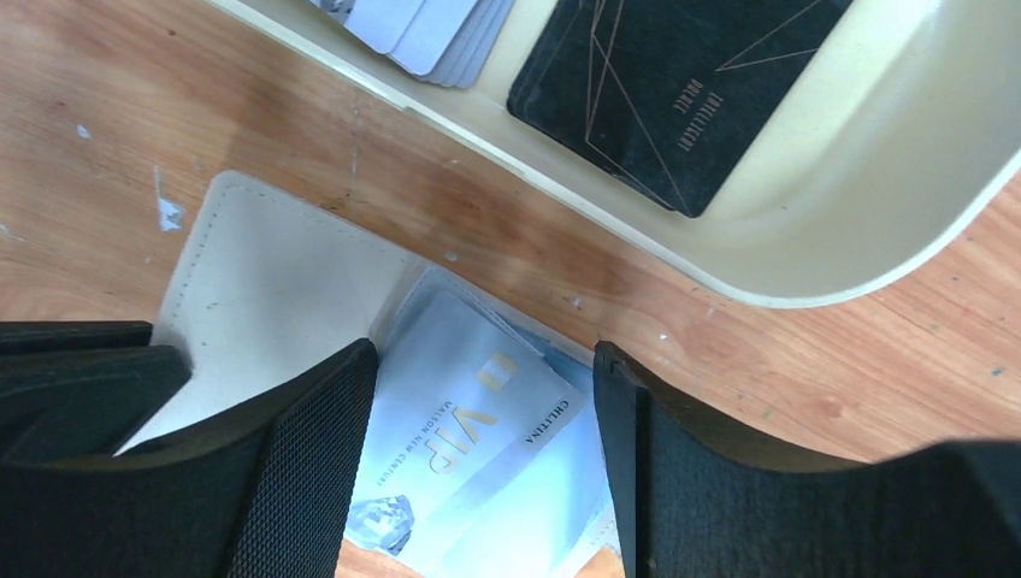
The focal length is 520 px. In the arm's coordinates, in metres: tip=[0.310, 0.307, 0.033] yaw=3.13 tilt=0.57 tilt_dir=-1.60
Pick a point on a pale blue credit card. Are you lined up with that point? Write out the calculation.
Pale blue credit card: at (470, 434)
Spot straight below the gripper: (485, 354)
Gap right in the image ≈ -0.005 m
Gap up in the image ≈ -0.026 m
Image right, in the arm's axes = (cos(yaw), sin(yaw)) = (cos(3.13), sin(3.13)) = (-1.000, 0.012)
Image up, in the arm's axes = (-sin(yaw), cos(yaw)) = (-0.012, -1.000)
Move = gap right × image right + gap up × image up = -0.005 × (-1.000, 0.012) + (-0.026) × (-0.012, -1.000) = (0.005, 0.026) m
New position = tip + move = (0.310, 0.307) + (0.005, 0.026) = (0.315, 0.333) m
Distance to move = √(0.005² + 0.026²) = 0.026 m
Lined up (within 0.02 m)? 0.026 ≥ 0.02, so no
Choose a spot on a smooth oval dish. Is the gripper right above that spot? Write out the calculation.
Smooth oval dish: at (771, 284)
Spot straight below the gripper: (485, 354)
Gap right in the image ≈ 0.063 m
Gap up in the image ≈ 0.031 m
Image right, in the arm's axes = (cos(yaw), sin(yaw)) = (cos(3.13), sin(3.13)) = (-1.000, 0.012)
Image up, in the arm's axes = (-sin(yaw), cos(yaw)) = (-0.012, -1.000)
Move = gap right × image right + gap up × image up = 0.063 × (-1.000, 0.012) + 0.031 × (-0.012, -1.000) = (-0.063, -0.030) m
New position = tip + move = (0.310, 0.307) + (-0.063, -0.030) = (0.247, 0.277) m
Distance to move = √((-0.063)² + (-0.030)²) = 0.070 m
Lined up (within 0.02 m)? 0.070 ≥ 0.02, so no
